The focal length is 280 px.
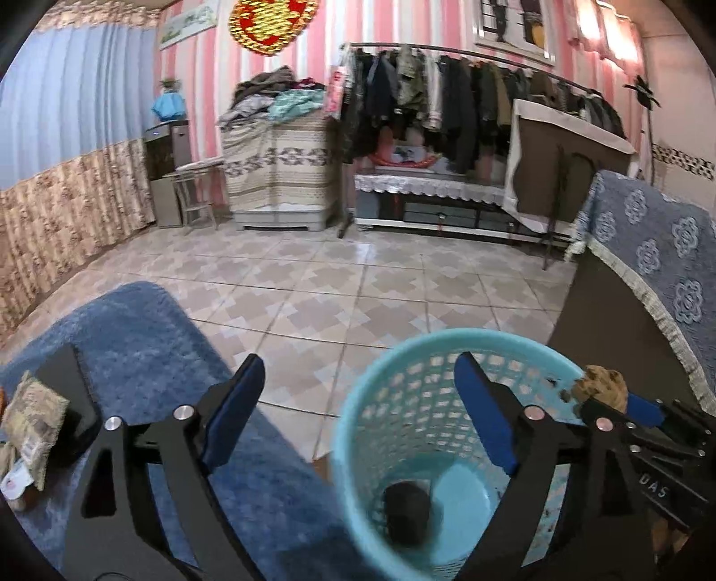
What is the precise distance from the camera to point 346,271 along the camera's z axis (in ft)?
4.703

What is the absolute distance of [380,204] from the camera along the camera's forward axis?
1854mm

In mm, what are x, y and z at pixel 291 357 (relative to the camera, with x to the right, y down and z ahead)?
(-228, 248, 904)

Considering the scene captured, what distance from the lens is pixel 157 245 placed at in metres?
1.838

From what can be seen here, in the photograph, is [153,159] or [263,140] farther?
[153,159]

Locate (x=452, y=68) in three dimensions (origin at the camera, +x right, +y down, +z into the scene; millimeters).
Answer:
(576, -1324, 1232)

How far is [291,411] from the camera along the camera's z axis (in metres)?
0.714

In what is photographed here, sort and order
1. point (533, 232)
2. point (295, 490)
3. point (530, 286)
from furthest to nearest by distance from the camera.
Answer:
point (533, 232)
point (530, 286)
point (295, 490)

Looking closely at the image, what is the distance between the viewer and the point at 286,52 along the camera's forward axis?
1615 mm

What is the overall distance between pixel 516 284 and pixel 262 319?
1283mm

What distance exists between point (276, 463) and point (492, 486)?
0.998ft

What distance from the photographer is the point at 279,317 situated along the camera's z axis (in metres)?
1.093

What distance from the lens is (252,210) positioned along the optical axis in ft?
6.132

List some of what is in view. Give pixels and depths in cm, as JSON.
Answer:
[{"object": "pink striped wall", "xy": [204, 85], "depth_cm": 177.9}, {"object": "teal basket", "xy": [358, 393], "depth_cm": 19.5}]

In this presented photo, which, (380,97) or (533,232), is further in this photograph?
(533,232)

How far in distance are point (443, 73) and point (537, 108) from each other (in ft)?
1.976

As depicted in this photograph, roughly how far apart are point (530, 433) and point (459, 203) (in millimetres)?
1906

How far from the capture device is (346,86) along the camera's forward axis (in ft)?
4.448
